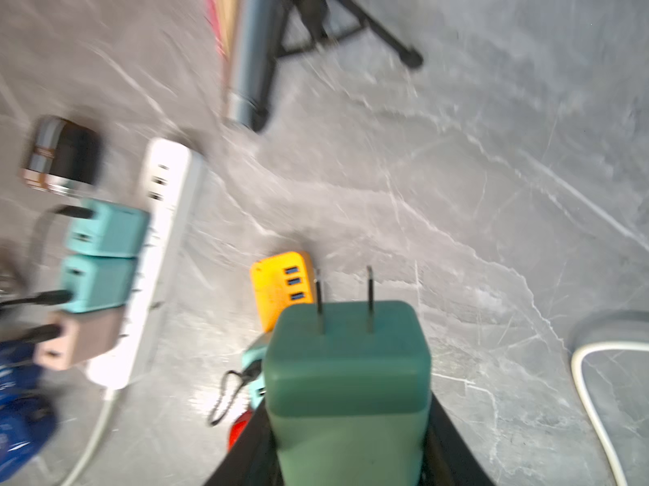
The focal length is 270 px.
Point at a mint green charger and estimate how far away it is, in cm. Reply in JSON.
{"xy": [347, 380], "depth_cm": 6.5}
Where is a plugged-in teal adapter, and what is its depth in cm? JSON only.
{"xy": [108, 235], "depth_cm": 22.0}
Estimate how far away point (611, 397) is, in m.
0.248
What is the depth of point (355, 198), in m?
0.272
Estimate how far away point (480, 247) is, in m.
0.262
